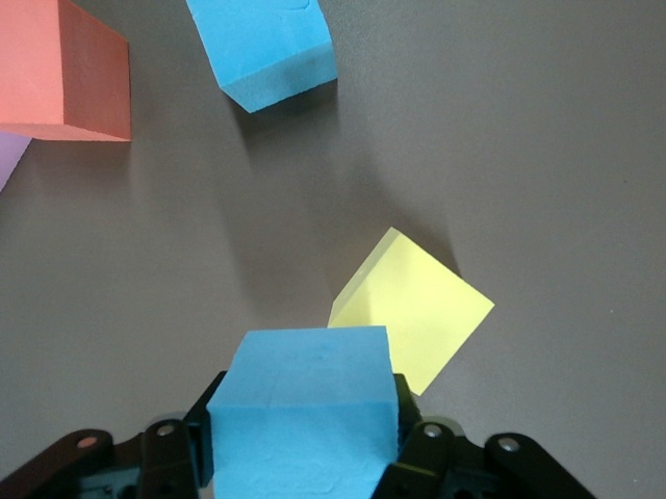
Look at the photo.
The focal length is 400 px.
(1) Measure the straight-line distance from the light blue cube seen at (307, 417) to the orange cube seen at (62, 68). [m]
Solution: about 0.204 meters
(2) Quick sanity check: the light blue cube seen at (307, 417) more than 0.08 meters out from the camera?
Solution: yes
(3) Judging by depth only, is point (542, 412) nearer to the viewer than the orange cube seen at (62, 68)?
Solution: no
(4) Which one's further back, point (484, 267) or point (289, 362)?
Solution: point (484, 267)
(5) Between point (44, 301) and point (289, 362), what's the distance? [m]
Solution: about 0.227 meters
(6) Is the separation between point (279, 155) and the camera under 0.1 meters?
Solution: no
